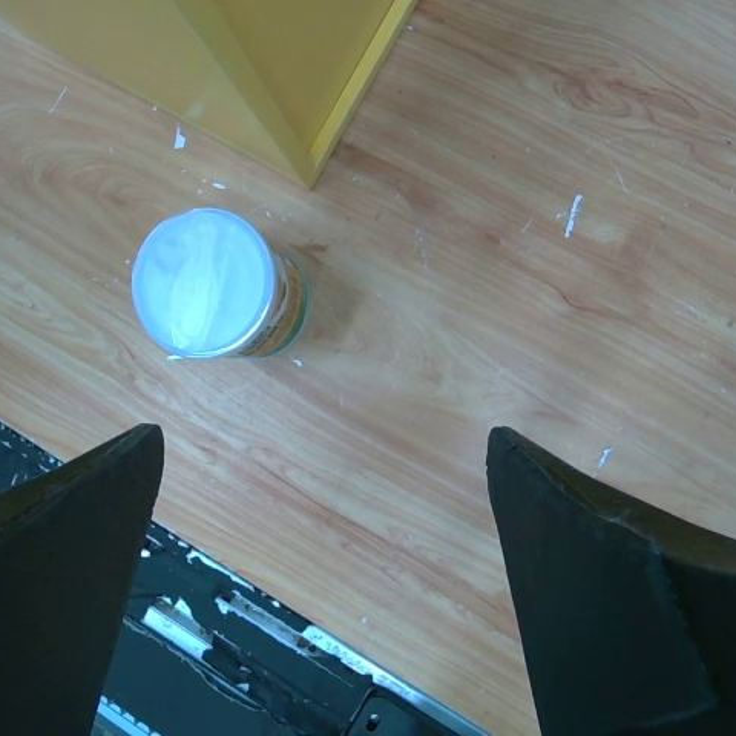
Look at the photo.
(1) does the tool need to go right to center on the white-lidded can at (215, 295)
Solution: no
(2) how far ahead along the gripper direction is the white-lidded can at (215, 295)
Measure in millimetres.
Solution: approx. 134 millimetres
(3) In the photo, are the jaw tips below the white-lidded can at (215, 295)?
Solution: yes
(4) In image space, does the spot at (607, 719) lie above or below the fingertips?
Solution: below
